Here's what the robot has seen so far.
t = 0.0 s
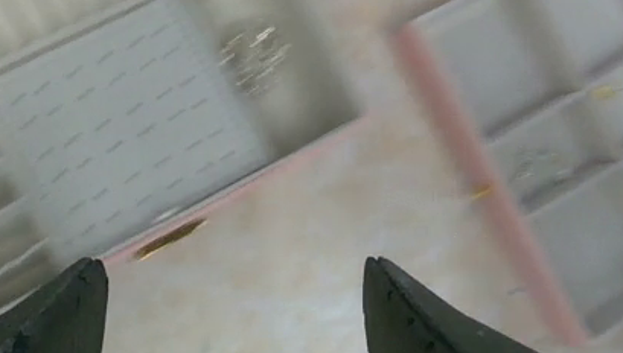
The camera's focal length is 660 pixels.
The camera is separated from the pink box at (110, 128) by thirty centimetres.
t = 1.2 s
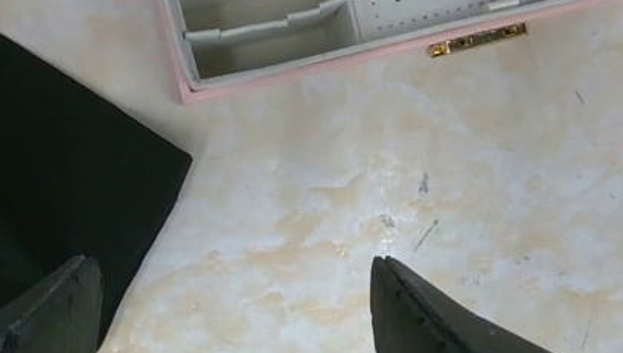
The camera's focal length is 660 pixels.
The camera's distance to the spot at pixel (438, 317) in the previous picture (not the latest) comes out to eleven centimetres.
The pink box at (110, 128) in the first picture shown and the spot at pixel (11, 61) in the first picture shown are five centimetres apart.
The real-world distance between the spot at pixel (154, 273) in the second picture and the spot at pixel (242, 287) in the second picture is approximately four centimetres.
